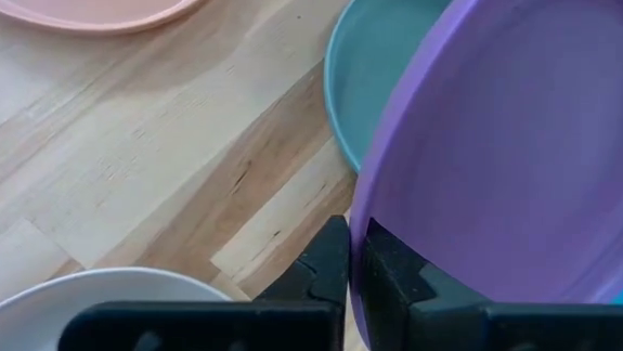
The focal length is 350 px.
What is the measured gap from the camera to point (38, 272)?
192 millimetres

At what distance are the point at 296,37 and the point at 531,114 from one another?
0.553 ft

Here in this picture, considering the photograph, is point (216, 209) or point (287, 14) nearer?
point (216, 209)

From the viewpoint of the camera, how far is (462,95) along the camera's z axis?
4.05 inches

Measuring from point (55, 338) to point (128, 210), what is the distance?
0.245 feet

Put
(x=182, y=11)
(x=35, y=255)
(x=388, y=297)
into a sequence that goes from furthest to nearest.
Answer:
(x=182, y=11), (x=35, y=255), (x=388, y=297)

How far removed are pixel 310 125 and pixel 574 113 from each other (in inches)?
5.99

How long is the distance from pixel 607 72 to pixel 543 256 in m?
0.08

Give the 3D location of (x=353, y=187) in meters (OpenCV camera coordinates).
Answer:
(0.030, 0.009, 0.249)

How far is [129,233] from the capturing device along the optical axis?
20.6 cm

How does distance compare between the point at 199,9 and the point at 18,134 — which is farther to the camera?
the point at 199,9

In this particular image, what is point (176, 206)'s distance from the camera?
0.21 meters

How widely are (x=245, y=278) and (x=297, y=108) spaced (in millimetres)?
117

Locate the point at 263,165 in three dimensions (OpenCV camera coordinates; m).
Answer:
(-0.031, -0.007, 0.232)

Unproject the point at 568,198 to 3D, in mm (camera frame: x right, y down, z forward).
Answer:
(113, 10, 149)

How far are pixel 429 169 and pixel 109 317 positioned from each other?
9.4 centimetres

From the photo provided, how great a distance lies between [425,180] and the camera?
0.11m

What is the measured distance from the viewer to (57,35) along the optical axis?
0.662 feet

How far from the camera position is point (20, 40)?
0.644 feet

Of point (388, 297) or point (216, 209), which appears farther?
point (216, 209)

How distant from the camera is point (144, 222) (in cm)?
20.9

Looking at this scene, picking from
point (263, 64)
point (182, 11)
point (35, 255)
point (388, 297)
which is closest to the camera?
point (388, 297)

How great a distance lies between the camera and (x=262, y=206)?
23.0 centimetres
